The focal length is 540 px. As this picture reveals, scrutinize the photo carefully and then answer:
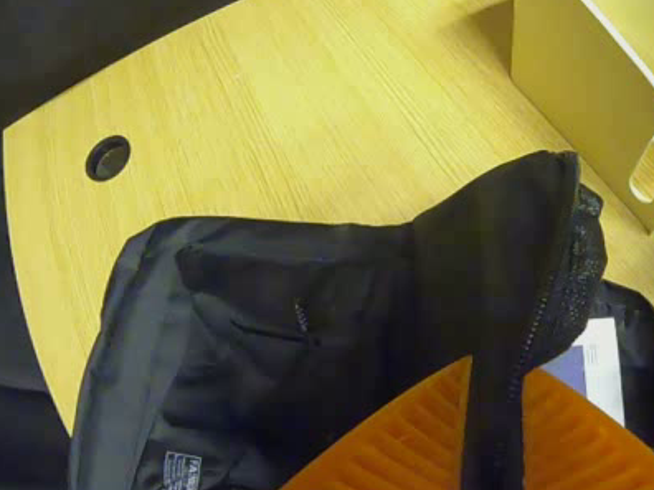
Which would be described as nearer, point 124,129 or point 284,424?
point 284,424

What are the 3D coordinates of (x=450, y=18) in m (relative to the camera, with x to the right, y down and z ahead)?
(0.120, -0.269, 0.496)

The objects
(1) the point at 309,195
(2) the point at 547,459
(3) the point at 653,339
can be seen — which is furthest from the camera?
(1) the point at 309,195

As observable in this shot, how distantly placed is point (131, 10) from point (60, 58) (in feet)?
0.355

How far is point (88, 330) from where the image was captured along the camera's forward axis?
46.1 cm

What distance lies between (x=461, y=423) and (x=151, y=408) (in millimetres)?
278

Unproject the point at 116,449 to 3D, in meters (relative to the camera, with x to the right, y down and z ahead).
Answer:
(-0.152, 0.158, 0.316)

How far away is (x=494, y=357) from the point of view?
0.131m

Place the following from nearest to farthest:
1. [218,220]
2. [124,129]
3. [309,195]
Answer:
[218,220]
[309,195]
[124,129]

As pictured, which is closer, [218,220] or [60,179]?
[218,220]

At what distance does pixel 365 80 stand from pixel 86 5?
321mm

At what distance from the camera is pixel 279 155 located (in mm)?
479

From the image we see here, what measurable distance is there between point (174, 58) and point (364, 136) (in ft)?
0.891

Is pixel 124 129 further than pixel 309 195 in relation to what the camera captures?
Yes

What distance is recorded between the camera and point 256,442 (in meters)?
0.312

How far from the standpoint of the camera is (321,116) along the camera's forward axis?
485 mm

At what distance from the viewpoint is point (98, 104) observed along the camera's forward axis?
0.571 metres

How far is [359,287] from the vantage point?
0.359m

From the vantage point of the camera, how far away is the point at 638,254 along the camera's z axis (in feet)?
1.191

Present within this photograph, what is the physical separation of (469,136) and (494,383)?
360mm

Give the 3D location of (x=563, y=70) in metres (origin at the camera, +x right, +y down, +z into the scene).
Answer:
(0.178, -0.152, 0.353)

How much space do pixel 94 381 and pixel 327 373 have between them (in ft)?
0.543

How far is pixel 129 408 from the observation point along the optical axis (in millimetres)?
331
